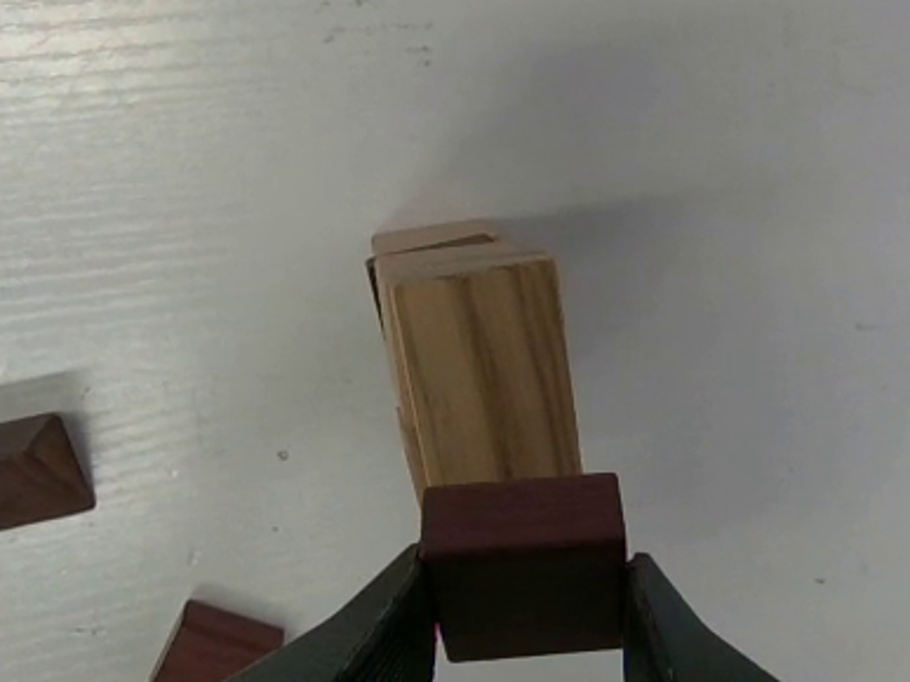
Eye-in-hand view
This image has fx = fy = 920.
**Let me know the depth of the brown cube at (217, 643).**
I'd estimate 257 millimeters.

**Let me know the depth of the dark block at (525, 556).**
I'd estimate 131 millimeters.

**Could a parallel gripper set to 14 millimeters close around the dark block at (525, 556)?**
no

**The brown cube at (217, 643) to the dark block at (525, 556), how far?**
Around 161 millimeters, point to point.

